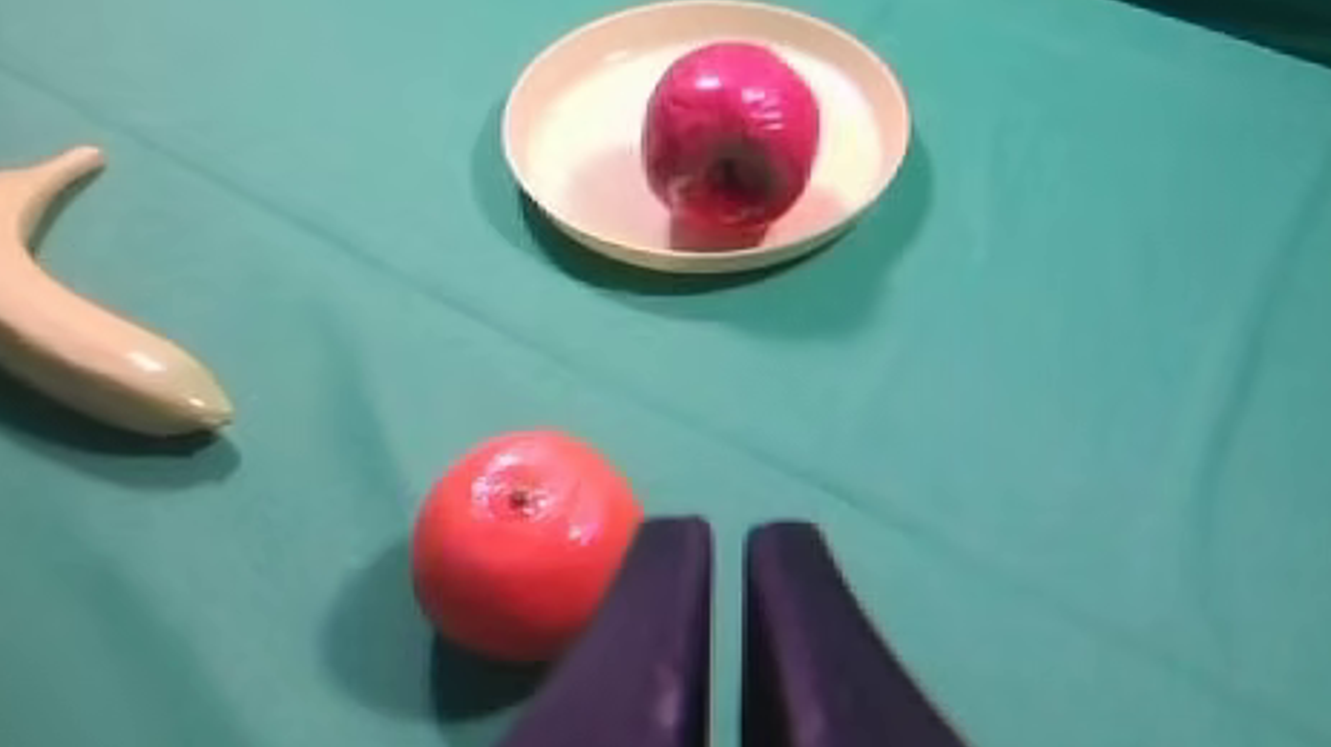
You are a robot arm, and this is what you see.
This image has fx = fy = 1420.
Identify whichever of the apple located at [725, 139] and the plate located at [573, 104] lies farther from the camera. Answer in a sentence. The plate is farther.
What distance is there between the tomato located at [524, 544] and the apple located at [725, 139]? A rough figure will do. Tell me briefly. Somewhere around 20 cm.
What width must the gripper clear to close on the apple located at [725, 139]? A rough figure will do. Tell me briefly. Roughly 7 cm.
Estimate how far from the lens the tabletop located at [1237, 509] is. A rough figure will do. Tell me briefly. 51 cm from the camera.
